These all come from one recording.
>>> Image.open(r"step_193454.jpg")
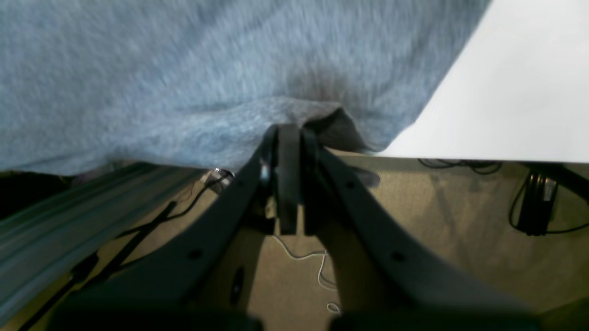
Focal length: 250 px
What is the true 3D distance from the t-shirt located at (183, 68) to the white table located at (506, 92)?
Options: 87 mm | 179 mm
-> 179 mm
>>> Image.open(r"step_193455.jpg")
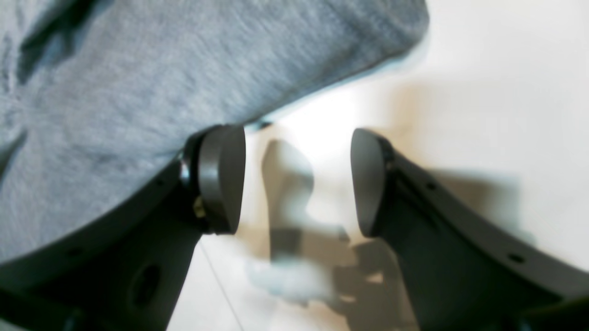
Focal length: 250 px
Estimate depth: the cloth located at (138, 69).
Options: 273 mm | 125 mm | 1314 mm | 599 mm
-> 125 mm
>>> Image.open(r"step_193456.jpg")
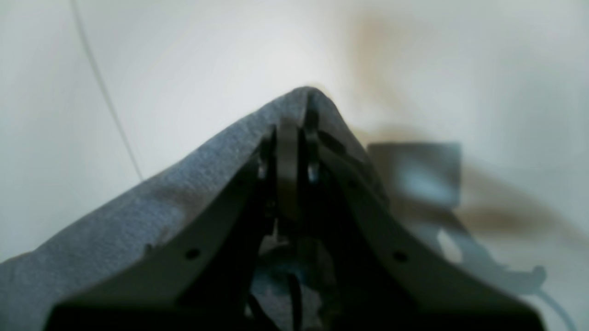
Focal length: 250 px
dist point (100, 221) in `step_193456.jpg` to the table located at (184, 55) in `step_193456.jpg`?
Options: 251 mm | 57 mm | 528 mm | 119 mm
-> 119 mm
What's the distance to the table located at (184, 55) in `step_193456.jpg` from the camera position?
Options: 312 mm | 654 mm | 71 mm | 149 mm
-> 149 mm
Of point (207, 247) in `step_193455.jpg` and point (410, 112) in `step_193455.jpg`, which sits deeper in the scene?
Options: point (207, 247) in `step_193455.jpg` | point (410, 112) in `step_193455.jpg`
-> point (207, 247) in `step_193455.jpg`
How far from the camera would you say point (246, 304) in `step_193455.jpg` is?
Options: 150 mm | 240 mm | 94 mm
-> 150 mm
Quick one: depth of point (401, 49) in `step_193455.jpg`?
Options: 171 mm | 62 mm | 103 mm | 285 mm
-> 103 mm
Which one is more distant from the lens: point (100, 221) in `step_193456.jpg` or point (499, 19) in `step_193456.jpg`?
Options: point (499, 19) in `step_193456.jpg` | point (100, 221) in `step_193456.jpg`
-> point (100, 221) in `step_193456.jpg`
